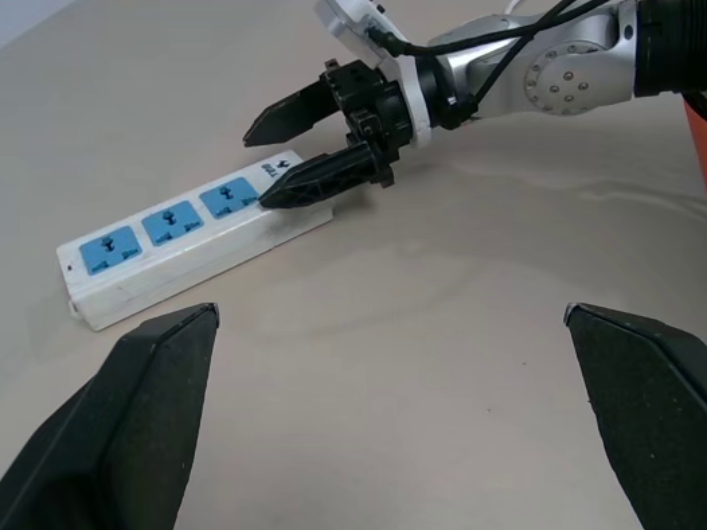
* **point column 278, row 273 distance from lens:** 0.35 meters
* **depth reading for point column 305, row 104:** 0.39 meters
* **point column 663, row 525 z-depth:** 0.07 meters
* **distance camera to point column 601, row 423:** 0.09 meters
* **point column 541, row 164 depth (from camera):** 0.41 meters
